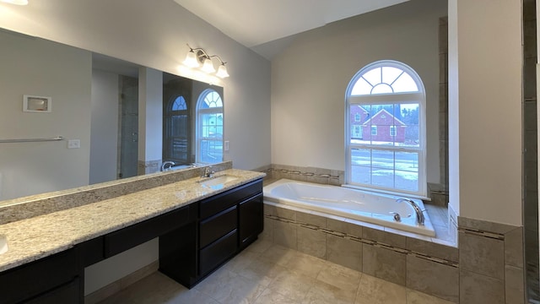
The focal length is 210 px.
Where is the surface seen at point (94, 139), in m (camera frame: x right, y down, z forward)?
(-1.28, -0.09, 1.55)

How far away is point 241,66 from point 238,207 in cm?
199

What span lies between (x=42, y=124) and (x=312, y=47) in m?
3.20

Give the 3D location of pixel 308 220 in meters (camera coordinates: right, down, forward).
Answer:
(0.41, 0.74, 2.27)

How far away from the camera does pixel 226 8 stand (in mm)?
2223

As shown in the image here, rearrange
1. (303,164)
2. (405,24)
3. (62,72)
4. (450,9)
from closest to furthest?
(62,72), (450,9), (405,24), (303,164)

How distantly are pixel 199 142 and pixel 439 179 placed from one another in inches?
115

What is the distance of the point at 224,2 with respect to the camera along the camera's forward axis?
6.98 ft

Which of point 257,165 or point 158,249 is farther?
point 257,165

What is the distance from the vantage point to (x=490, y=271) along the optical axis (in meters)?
1.52

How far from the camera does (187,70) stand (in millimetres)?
2266

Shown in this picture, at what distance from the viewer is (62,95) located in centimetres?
139

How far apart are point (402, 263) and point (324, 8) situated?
2524 millimetres

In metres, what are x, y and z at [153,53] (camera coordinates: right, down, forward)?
(-1.07, -0.91, 1.95)

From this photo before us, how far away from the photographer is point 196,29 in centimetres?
235

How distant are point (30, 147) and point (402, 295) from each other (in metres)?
2.80

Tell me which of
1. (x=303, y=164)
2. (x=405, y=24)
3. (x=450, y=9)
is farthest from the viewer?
(x=303, y=164)

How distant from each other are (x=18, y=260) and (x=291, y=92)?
3.32 metres

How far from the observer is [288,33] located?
2680 mm

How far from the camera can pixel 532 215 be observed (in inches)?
56.1

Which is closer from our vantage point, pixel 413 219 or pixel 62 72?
pixel 62 72

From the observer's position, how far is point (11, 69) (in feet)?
3.91

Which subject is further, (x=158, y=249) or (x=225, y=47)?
(x=225, y=47)
